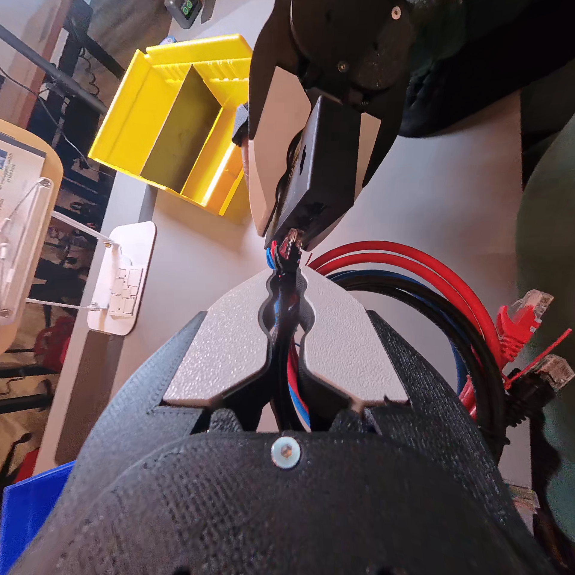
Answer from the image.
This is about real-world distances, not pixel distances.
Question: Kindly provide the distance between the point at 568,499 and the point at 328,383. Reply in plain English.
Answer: They're about 24.4cm apart.

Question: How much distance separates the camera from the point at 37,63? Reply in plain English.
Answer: That's 53.1cm.

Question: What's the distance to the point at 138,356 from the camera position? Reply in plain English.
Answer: About 41.9cm.

